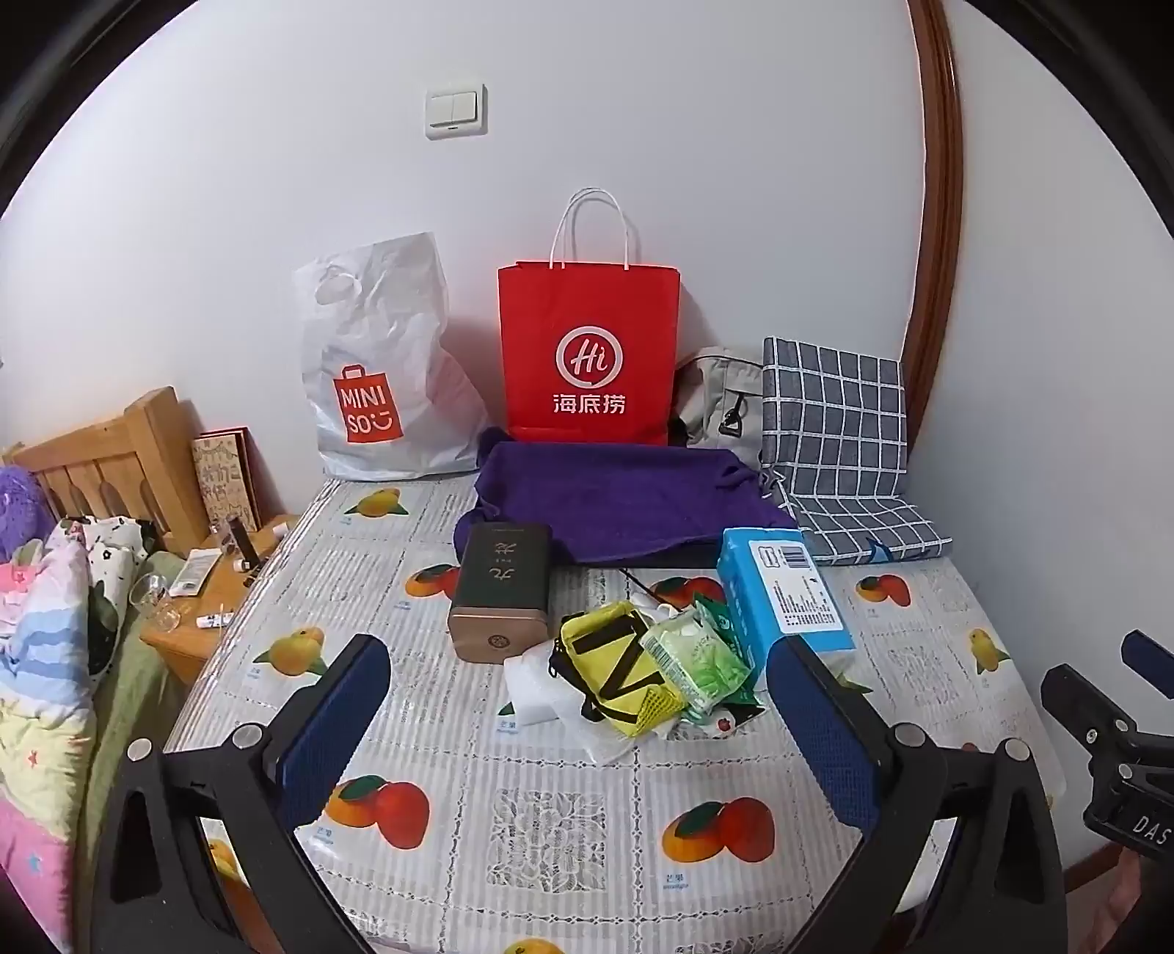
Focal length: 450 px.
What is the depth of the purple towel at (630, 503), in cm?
53.2
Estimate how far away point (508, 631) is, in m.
0.34
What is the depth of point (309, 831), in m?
0.22
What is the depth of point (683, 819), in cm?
25.7
